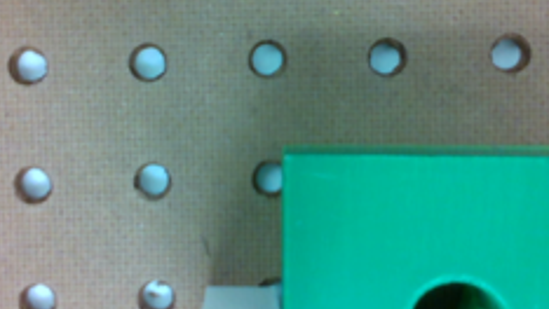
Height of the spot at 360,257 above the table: 0.032 m
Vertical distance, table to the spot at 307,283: 0.032 m
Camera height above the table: 0.151 m
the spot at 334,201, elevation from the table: 0.032 m
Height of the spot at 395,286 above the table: 0.032 m
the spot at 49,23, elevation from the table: 0.000 m
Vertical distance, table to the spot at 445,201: 0.032 m
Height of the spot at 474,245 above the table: 0.032 m
